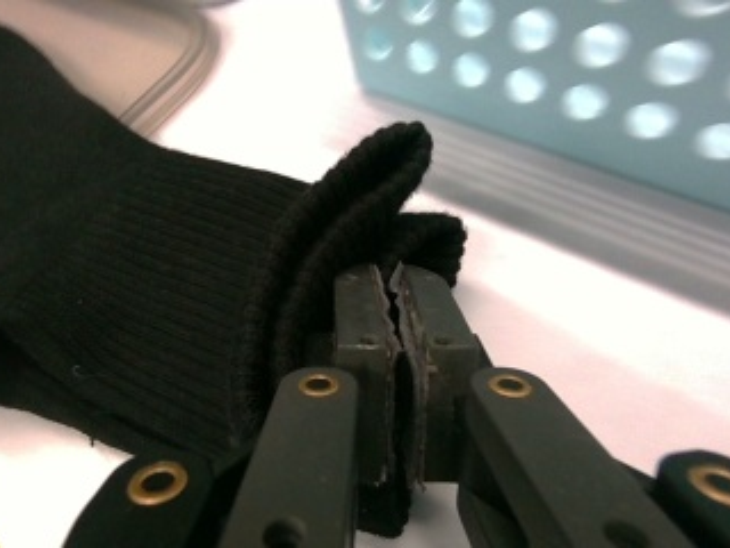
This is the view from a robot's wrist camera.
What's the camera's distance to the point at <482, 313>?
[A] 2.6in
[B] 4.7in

B

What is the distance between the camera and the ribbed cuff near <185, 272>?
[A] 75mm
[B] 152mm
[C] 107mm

C

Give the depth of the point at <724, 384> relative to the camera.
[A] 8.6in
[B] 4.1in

B

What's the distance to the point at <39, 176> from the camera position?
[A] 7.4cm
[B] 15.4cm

B

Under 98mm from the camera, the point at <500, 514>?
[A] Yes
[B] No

A

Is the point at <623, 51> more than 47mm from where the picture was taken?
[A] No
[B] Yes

B

